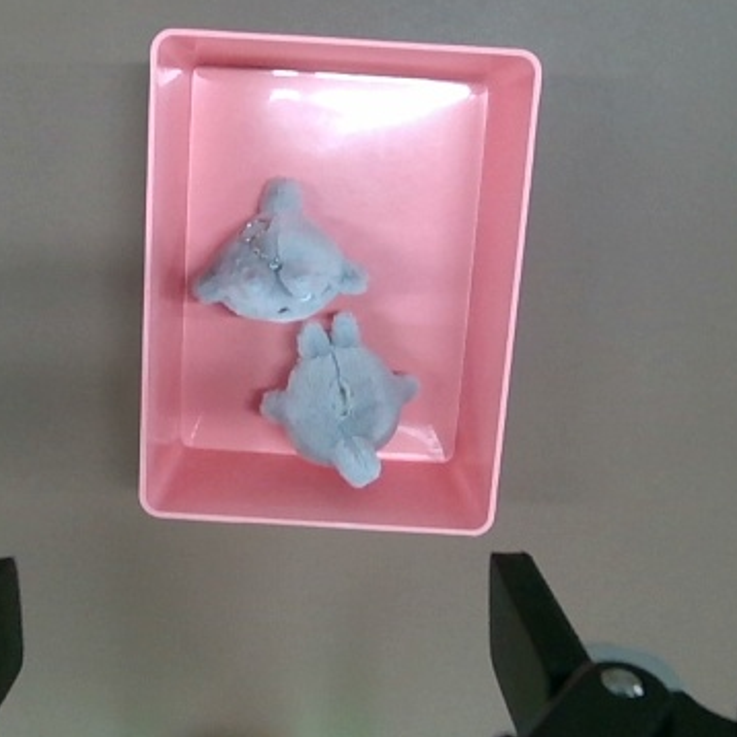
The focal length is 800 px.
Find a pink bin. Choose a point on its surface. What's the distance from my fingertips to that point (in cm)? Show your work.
Where the fingertips would meet: at (254, 569), depth ≈ 16.4 cm
Pink bin: at (406, 141), depth ≈ 59.2 cm
Ahead = object depth − fingertip depth = 59.2 − 16.4 = 42.8 cm
Right of the fingertips ≈ 8.4 cm
Down from the fingertips ≈ -16.2 cm
Total distance = √(ahead² + right² + down²) = √(42.8² + 8.4² + (-16.2)²) = 46.5 cm
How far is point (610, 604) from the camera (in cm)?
65.5
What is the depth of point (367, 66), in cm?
55.9
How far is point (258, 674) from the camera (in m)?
0.671
